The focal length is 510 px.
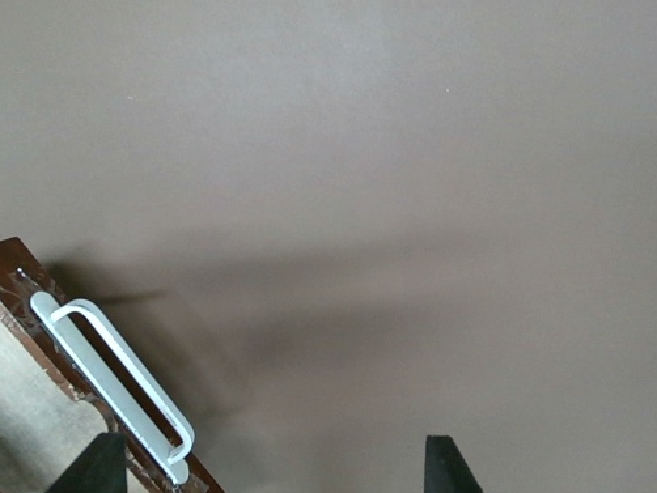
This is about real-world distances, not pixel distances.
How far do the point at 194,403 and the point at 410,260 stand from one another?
0.32 meters

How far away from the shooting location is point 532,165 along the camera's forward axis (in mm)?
558

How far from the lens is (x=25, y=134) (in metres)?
0.53

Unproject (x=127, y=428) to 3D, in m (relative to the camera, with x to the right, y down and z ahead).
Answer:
(-0.171, 0.155, 0.421)

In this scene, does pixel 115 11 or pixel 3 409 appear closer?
pixel 3 409

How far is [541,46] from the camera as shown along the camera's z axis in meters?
0.53

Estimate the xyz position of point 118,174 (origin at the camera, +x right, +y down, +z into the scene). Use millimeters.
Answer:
(-229, -78, 544)

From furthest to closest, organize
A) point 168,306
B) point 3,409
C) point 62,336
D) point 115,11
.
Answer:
point 168,306
point 115,11
point 3,409
point 62,336

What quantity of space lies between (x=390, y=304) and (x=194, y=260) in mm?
231

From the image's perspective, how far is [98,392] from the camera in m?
0.41

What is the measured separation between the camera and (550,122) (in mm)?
547

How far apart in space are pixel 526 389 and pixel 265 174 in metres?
0.41

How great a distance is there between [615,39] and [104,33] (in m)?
0.52

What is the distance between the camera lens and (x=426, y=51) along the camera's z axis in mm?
525

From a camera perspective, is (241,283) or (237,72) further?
(241,283)

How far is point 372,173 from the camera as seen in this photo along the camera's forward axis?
21.80 inches

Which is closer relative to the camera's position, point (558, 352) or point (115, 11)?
point (115, 11)

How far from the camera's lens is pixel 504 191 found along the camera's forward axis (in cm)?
56.4

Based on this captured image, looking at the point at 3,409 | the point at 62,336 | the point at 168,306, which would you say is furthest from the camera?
the point at 168,306

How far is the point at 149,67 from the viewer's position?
51.9 centimetres

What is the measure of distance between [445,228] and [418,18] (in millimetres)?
220

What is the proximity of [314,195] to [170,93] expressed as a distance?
18.5cm

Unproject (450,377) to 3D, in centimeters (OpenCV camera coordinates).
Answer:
(14.8, 15.9, 61.7)
